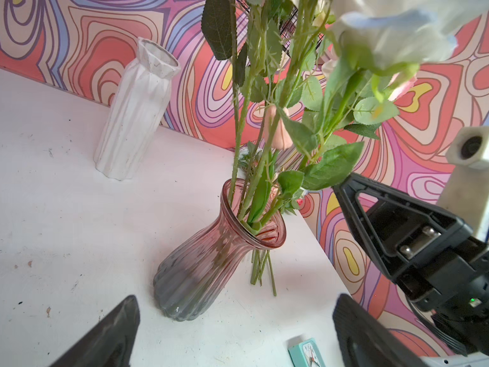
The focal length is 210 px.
Question: If the white ribbed vase were moved halfway toward the teal clock, would it then be right of the teal clock in the camera's view? Format: JSON
Answer: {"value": "no"}

Question: If the photo were rotated 90 degrees clockwise, which would be further right: the white ribbed vase or the teal clock? Format: JSON
Answer: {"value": "the white ribbed vase"}

Question: Name the side of the teal clock where the white ribbed vase is, right or left. Format: JSON
Answer: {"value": "left"}

